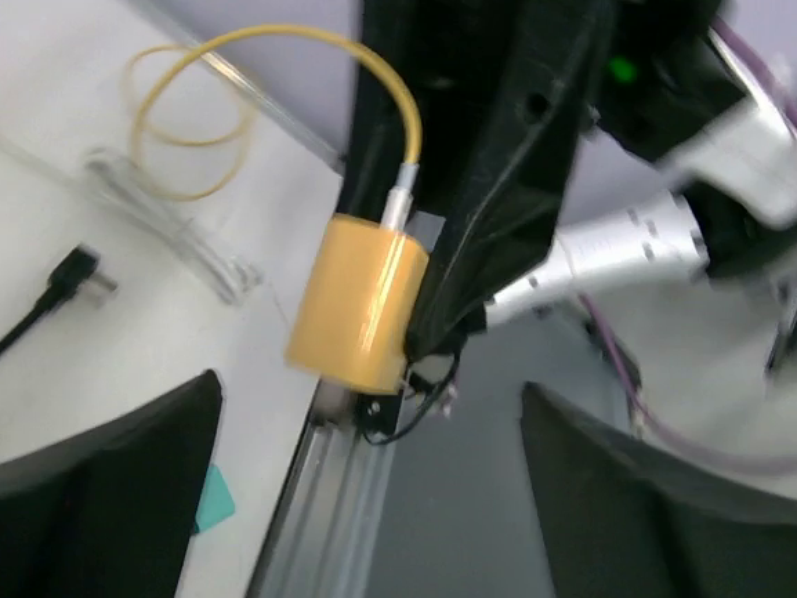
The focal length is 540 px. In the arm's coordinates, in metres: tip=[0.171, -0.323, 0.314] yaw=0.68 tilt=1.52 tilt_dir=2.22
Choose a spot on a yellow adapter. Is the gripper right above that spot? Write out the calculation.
Yellow adapter: pixel (348, 333)
Going straight down, the gripper lands at: (99, 570)
Offset right in the picture ~ -0.012 m, ignoring height (the point only appears right of the landing spot because of the viewpoint)
Offset up in the picture ~ 0.010 m
Picture right, in the arm's axes = (cos(yaw), sin(yaw)) = (cos(0.68), sin(0.68)) = (0.778, 0.629)
Picture up, in the arm's axes = (-sin(yaw), cos(yaw)) = (-0.629, 0.778)
Move = offset right * picture right + offset up * picture up = -0.012 * (0.778, 0.629) + 0.010 * (-0.629, 0.778) = (-0.016, 0.000) m
Target = tip + move = (0.171, -0.323) + (-0.016, 0.000) = (0.155, -0.323) m
Distance to move = sqrt((-0.016)**2 + 0.000**2) = 0.016 m
Lined up (within 0.02 m)? 0.016 < 0.02, so yes
